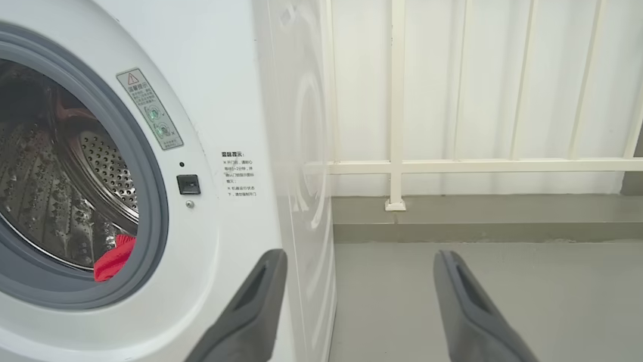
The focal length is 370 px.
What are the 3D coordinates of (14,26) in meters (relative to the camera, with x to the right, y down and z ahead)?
(-0.294, -0.147, 0.384)

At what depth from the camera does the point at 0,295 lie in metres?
0.493

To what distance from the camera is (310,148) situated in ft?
1.905

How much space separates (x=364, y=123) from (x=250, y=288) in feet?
4.222

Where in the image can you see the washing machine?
[304,118]

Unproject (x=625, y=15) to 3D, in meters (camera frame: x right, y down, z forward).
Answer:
(0.982, -0.540, 1.181)

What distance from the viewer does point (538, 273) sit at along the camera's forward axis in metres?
1.002

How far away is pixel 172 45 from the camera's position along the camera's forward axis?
0.352 metres

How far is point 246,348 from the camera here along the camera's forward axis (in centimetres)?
7.4

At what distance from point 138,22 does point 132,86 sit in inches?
2.52

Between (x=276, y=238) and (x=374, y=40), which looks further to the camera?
(x=374, y=40)

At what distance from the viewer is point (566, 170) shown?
1.242m

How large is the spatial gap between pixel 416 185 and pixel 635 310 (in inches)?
31.31

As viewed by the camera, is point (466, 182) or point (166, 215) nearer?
point (166, 215)

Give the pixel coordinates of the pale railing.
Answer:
(545, 164)

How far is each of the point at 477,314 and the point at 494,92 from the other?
4.437 feet

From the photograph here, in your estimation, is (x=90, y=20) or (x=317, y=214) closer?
(x=90, y=20)

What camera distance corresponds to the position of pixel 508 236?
1179 mm

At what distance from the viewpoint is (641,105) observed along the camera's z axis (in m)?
1.142
